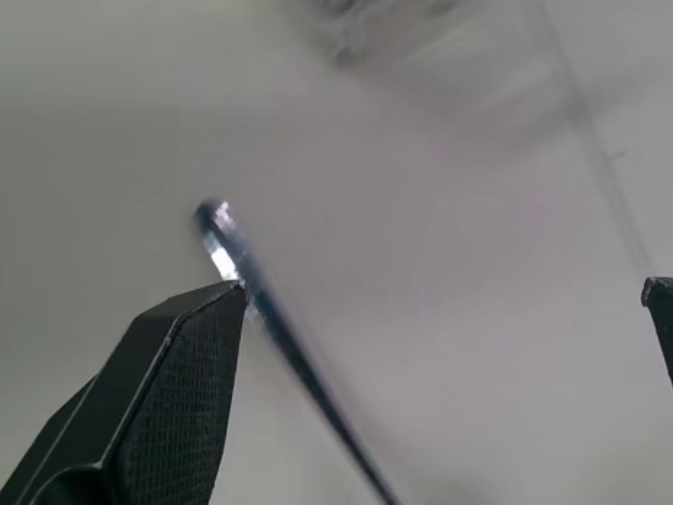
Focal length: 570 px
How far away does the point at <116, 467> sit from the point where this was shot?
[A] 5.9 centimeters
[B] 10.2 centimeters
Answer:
[A] 5.9 centimeters
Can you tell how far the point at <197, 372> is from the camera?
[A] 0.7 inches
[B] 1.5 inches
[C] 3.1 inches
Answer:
[C] 3.1 inches
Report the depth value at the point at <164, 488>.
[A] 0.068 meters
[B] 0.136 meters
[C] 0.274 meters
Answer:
[A] 0.068 meters
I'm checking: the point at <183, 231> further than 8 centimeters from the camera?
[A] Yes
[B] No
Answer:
[A] Yes
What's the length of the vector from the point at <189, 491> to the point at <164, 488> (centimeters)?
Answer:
0.7 centimeters
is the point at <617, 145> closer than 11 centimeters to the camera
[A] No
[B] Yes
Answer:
[A] No
